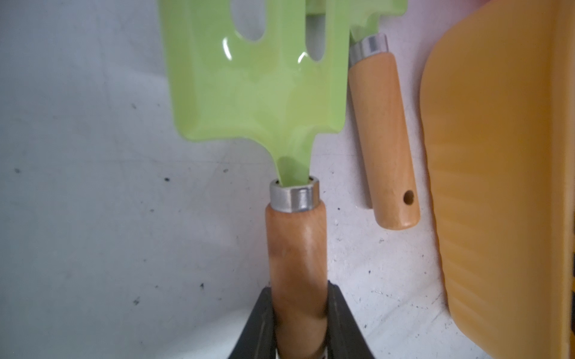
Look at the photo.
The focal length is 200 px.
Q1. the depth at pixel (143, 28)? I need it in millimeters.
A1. It's about 70 mm away.

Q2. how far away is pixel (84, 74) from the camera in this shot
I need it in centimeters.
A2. It's about 6.6 cm away.

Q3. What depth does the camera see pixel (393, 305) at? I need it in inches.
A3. Depth: 5.5 in.

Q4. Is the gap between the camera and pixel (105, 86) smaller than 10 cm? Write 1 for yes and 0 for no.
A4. 1

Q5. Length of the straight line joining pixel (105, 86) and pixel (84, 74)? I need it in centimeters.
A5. Around 0.6 cm, point to point.

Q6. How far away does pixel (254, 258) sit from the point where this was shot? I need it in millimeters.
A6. The camera is 97 mm from pixel (254, 258).

